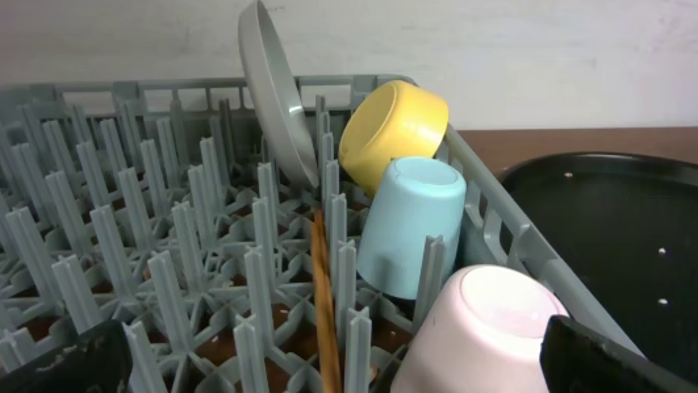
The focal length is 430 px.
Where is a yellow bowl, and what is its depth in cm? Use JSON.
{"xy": [397, 122], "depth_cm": 36.8}
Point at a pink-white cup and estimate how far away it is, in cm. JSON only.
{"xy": [471, 364], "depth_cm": 18.0}
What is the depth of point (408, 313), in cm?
30.9
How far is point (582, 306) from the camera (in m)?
0.198
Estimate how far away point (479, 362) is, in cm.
17.7
